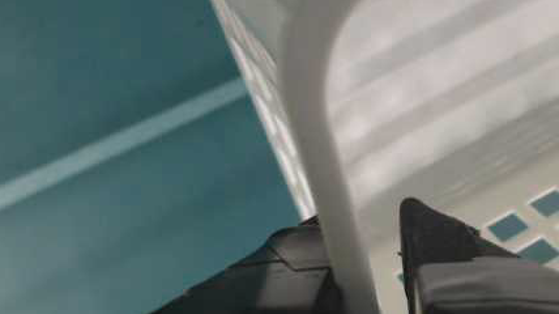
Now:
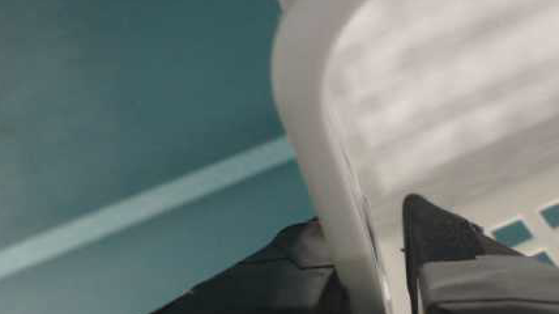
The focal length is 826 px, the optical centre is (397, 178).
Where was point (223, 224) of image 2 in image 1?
[95, 196]
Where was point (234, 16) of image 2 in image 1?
[92, 35]
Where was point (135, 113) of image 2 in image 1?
[21, 112]
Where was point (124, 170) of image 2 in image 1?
[15, 157]
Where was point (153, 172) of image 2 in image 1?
[37, 157]
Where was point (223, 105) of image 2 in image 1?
[89, 103]
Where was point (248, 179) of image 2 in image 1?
[112, 160]
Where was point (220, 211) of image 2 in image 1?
[92, 186]
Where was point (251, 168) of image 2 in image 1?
[114, 150]
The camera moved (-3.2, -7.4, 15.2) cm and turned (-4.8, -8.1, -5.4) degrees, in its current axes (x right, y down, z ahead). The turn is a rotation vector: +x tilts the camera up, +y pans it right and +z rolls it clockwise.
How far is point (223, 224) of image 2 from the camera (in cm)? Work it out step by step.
In image 1: (95, 196)
Lens distortion: small
Without the rotation = (95, 196) rotated by (4.8, 8.1, 5.4) degrees = (224, 105)
Shift in y = 105 − 224 = -119 px
Pixels from centre = 105 − 178 = -73 px
Depth = (focal length × move down − pixels from centre × move ahead) / shift = (826 × (-7.4) − (-73) × 15.2) / (-119) = (-6112.4 − (-1109.6)) / (-119) = -5002.8 / (-119) = 42.0 cm
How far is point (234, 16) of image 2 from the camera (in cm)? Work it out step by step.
In image 1: (92, 35)
Lens distortion: small
Without the rotation = (92, 35) rotated by (4.8, 8.1, 5.4) degrees = (232, -53)
Shift in y = -53 − 16 = -69 px
Pixels from centre = -53 − 178 = -231 px
Depth = (focal length × move down − pixels from centre × move ahead) / shift = (826 × (-7.4) − (-231) × 15.2) / (-69) = (-6112.4 − (-3511.2)) / (-69) = -2601.2 / (-69) = 37.7 cm
